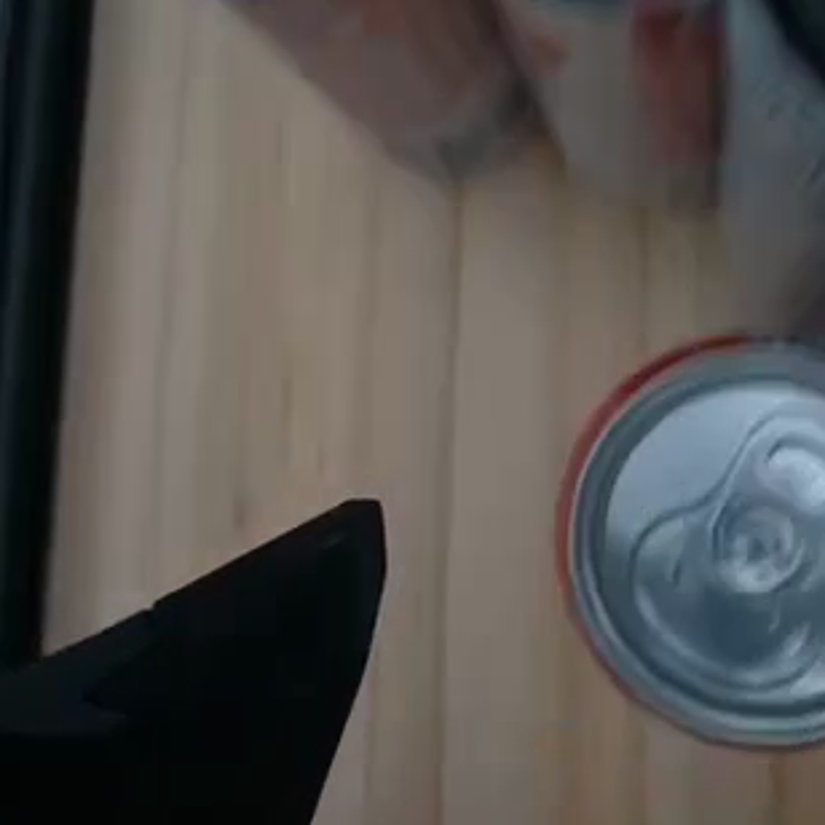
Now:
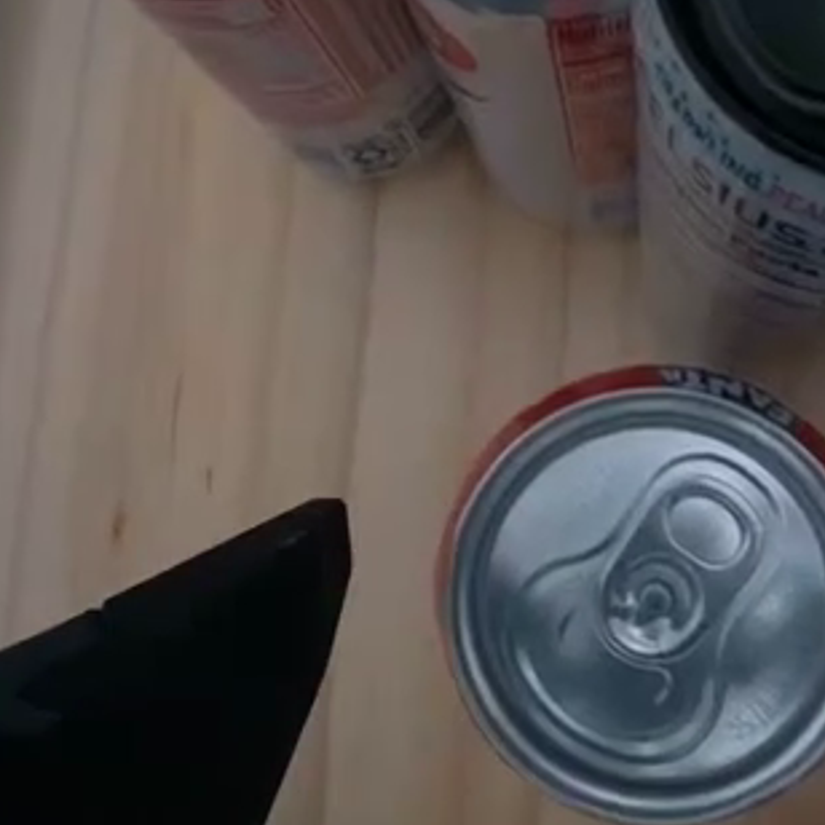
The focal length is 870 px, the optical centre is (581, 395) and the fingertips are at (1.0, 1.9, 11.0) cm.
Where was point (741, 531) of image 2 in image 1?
out of view
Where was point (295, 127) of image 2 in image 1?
[386, 129]
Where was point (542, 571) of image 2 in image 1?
[655, 522]
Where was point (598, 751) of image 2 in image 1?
[711, 680]
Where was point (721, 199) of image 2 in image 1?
[815, 173]
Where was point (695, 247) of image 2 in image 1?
[786, 219]
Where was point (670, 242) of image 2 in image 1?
[757, 216]
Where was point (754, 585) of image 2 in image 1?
out of view
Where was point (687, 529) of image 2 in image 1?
[784, 477]
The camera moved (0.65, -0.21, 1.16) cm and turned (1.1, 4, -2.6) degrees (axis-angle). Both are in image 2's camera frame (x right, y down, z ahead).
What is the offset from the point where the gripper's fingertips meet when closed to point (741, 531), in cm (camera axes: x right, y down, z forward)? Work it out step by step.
Match in image 1: out of view, so can't triangulate
Depth ≈ 10.8 cm
Right of the camera = (x - centre x) × depth / focal length = (741 - 581) × 10.8 / 870 = 2.0 cm
Down from the camera = (y - centre y) × depth / focal length = (531 - 395) × 10.8 / 870 = 1.7 cm
From the fingertips = (right, down, depth) - fingertips = (2.0, 1.7, 10.8) - (1.0, 1.9, 11.0) = (1.0, -0.2, -0.2) cm
Between the fingers? yes
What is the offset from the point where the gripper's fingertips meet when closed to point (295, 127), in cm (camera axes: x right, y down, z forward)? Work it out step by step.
Match in image 1: (386, 129)
Lens distortion: small
Without the rotation = (386, 129) rotated by (-1.1, -4, 2.6) degrees = (335, 133)
Disparity in x = 335 - 295 = 40 px
Pixels from centre = 335 - 581 = -246 px
Depth = (focal length × move right - pixels from centre × move ahead) / disparity = (870 × 0.65 - (-246) × 1.16) / 40 = (565.5 - (-285.36)) / 40 = 850.86 / 40 = 21.3 cm
Right of the camera = (x - centre x) × depth / focal length = (295 - 581) × 21.3 / 870 = -7.0 cm
Down from the camera = (y - centre y) × depth / focal length = (127 - 395) × 21.3 / 870 = -6.6 cm
From the fingertips = (right, down, depth) - fingertips = (-7.0, -6.6, 21.3) - (1.0, 1.9, 11.0) = (-8.0, -8.5, 10.3) cm
Between the fingers? no
